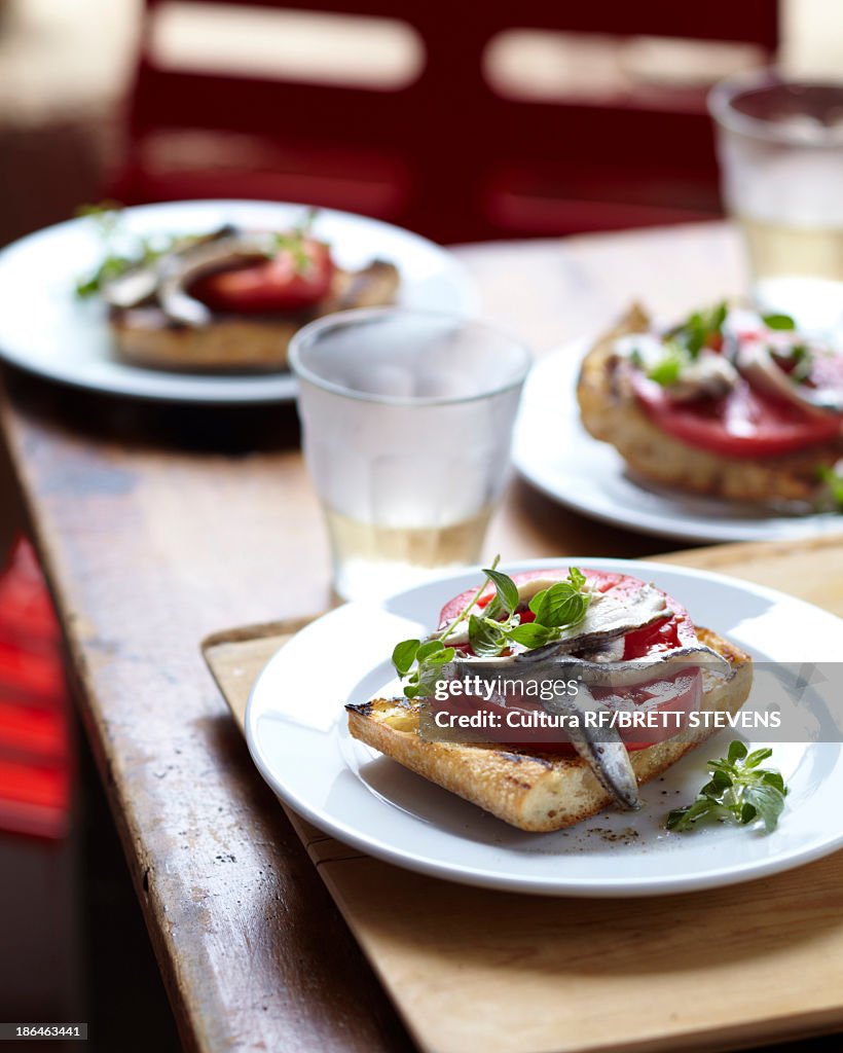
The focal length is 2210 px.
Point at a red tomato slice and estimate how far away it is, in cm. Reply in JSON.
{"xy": [632, 649], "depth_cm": 68.0}
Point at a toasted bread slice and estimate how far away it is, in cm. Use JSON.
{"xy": [536, 774], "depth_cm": 63.9}
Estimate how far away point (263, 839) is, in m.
0.697
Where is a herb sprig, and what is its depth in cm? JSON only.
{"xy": [496, 625], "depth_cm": 67.1}
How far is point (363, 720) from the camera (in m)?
0.671
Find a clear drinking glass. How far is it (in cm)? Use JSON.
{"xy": [405, 438], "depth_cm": 82.7}
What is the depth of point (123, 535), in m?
0.923
